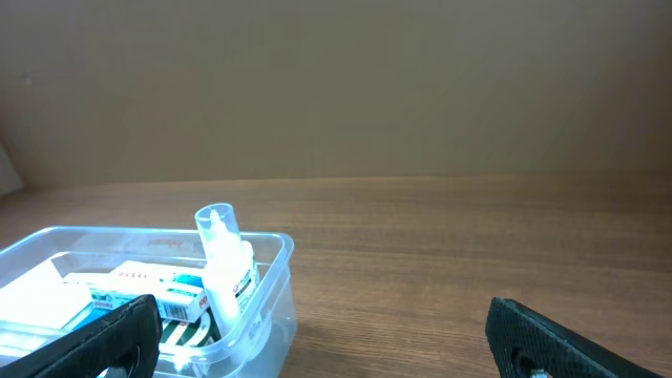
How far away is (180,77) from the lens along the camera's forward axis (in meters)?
0.633

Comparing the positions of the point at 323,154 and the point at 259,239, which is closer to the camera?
the point at 259,239

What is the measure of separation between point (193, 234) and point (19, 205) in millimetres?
708

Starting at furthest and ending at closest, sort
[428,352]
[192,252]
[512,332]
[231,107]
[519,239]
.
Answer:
1. [231,107]
2. [519,239]
3. [192,252]
4. [428,352]
5. [512,332]

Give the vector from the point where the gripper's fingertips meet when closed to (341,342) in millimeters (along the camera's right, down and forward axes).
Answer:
(8, 109, 219)

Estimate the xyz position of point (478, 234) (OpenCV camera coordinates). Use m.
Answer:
(0.188, 0.060, 0.438)

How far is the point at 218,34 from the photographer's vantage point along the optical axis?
0.579m

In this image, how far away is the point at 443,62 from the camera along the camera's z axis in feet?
1.702

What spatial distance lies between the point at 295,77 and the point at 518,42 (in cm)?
34.4

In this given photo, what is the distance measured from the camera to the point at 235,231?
279 millimetres

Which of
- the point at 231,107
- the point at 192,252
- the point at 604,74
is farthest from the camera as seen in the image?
the point at 231,107

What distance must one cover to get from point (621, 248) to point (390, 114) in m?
0.357

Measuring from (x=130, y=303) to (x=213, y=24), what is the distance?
0.598 meters

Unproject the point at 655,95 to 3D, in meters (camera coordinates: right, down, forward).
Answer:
(0.457, -0.131, 0.478)

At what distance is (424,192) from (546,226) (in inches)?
7.15

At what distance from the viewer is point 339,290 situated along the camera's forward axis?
1.239ft

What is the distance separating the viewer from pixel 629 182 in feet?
1.657

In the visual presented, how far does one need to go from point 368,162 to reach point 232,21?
0.332m

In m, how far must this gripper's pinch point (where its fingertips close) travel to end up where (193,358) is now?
0.155

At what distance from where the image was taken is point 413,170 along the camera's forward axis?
61.4 cm

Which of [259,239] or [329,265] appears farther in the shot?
[329,265]

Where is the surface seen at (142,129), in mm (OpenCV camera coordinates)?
(-399, -122, 708)

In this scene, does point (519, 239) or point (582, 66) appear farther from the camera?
point (582, 66)

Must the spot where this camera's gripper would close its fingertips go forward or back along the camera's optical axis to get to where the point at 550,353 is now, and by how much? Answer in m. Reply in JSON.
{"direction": "back", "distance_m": 0.024}

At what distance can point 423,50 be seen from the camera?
518 mm

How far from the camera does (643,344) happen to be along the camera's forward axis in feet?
0.899

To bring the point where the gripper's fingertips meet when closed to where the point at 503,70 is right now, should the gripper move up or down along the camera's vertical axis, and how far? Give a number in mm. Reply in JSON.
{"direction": "up", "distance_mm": 210}
